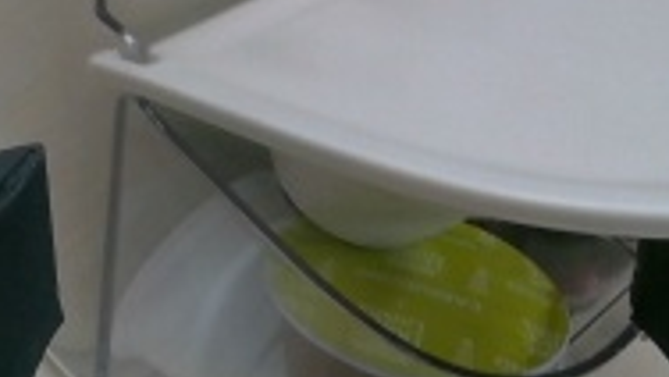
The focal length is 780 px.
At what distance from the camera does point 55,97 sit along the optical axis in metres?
0.125

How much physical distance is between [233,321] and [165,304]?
0.046 ft

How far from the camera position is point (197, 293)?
15.3 centimetres

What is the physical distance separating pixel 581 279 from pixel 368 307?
1.72 inches

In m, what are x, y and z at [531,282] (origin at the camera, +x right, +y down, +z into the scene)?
(0.035, 0.017, 0.146)

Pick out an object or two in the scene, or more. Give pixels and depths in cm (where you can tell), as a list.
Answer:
- green-topped pod (421, 300): 13.4 cm
- lid (613, 33)

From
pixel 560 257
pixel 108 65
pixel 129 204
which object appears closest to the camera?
pixel 108 65

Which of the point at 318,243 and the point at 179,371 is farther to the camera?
the point at 179,371

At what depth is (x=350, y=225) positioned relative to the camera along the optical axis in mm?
137

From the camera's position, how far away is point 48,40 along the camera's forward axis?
11.7 cm

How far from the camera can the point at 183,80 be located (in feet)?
0.326

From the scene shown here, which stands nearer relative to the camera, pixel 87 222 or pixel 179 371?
pixel 87 222

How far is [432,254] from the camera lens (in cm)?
14.5

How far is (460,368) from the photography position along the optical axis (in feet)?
0.381

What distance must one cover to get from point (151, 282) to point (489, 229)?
0.220 ft

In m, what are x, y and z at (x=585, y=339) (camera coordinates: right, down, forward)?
(0.042, 0.025, 0.135)

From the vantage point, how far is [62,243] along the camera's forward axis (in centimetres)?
15.4
